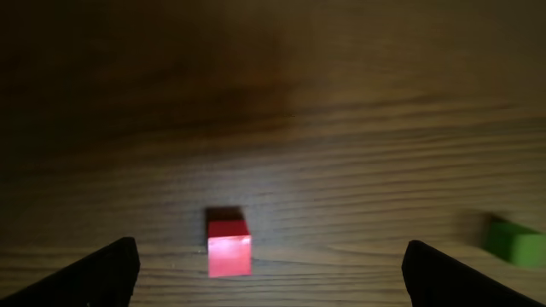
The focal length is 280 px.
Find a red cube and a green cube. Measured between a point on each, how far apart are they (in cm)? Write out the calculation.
Red cube: pixel (228, 231), depth ≈ 17.6 cm
Green cube: pixel (516, 243), depth ≈ 21.1 cm
Offset in the image plane ≈ 21.7 cm
Depth offset = 21.1 - 17.6 = 3.5 cm
Total distance = √(offset in the image plane² + depth offset²) = √(21.7² + 3.5²) = 22.0 cm
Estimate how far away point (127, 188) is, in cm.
17.8
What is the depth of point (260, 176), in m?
0.192
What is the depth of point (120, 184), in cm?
17.7
